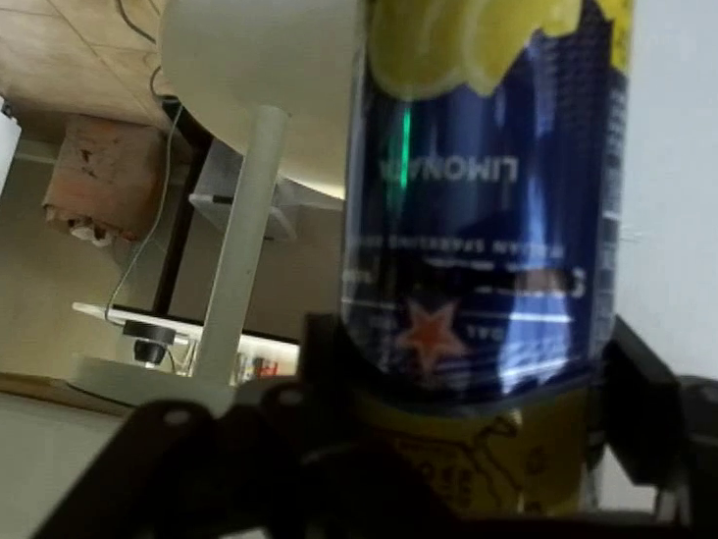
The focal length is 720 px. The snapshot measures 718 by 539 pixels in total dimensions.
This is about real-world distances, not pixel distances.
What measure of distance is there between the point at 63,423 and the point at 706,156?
0.287m

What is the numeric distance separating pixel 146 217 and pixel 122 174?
0.187 metres

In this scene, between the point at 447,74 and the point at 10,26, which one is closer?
the point at 447,74

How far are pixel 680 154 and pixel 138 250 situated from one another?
2544mm

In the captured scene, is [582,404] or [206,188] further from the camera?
[206,188]

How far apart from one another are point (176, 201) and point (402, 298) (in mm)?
2682

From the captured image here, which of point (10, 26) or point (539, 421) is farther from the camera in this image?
point (10, 26)

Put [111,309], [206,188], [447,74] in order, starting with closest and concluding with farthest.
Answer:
[447,74], [111,309], [206,188]

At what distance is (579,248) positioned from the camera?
0.132 meters

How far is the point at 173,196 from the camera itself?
2.713 meters

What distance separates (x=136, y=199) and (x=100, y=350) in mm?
607

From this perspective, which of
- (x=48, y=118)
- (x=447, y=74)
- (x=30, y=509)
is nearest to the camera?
(x=447, y=74)

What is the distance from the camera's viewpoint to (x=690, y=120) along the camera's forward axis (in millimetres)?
308

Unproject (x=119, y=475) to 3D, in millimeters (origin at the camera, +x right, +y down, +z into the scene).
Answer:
(-34, 29, 100)

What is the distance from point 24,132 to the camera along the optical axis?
9.741 feet

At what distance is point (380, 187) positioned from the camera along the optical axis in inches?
5.32

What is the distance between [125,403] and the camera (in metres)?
0.402

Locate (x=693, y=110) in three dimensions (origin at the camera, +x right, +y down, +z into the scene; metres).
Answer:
(0.139, -0.066, 0.308)

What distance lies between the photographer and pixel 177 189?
271.9 cm

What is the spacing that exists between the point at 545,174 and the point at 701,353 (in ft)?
0.645

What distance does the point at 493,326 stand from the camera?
13.0 cm

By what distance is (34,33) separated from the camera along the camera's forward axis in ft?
7.155

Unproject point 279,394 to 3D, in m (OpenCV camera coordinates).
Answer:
(-0.014, 0.021, 0.122)
